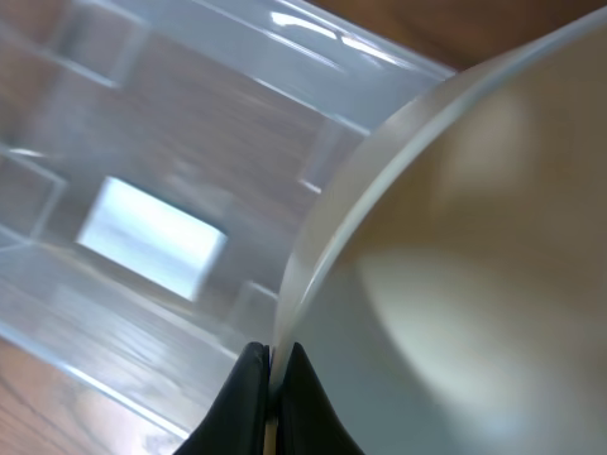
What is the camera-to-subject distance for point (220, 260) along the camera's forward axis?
38.0 cm

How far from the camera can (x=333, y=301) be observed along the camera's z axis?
127 mm

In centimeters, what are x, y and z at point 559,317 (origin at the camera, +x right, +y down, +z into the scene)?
(8.5, 3.0, 14.4)

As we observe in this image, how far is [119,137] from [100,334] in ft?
0.626

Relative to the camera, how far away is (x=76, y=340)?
37.8cm

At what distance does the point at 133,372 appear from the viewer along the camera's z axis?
1.242ft

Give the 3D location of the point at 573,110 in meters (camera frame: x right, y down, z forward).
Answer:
(0.075, -0.033, 0.119)

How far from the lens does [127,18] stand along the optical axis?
383mm

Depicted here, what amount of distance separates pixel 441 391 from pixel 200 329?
11.11 inches

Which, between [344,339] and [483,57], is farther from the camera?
[483,57]

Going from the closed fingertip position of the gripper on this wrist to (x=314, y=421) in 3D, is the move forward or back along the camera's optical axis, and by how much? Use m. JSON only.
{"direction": "back", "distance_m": 0.034}

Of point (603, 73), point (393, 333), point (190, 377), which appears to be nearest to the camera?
point (603, 73)

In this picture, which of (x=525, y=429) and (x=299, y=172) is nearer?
(x=525, y=429)

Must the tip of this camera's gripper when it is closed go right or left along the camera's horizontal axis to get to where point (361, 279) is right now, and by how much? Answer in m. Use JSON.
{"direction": "right", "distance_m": 0.026}

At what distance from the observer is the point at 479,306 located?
142 mm

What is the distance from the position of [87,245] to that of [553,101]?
38.4 cm

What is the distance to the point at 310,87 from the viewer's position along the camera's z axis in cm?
38.4

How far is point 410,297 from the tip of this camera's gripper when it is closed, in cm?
6.2

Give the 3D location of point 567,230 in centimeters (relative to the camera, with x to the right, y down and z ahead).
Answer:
(8.4, 0.1, 13.8)

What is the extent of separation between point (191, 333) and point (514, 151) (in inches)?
12.91

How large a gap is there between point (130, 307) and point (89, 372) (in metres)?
0.075

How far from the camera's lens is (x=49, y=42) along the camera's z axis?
0.384 meters

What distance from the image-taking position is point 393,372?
0.444ft

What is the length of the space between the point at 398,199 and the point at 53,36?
0.419 m

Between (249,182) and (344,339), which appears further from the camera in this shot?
(249,182)

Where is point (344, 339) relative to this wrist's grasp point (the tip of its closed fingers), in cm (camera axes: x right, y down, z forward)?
(2.1, 0.0, 3.4)

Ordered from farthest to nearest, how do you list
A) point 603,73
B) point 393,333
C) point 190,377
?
point 190,377 → point 393,333 → point 603,73
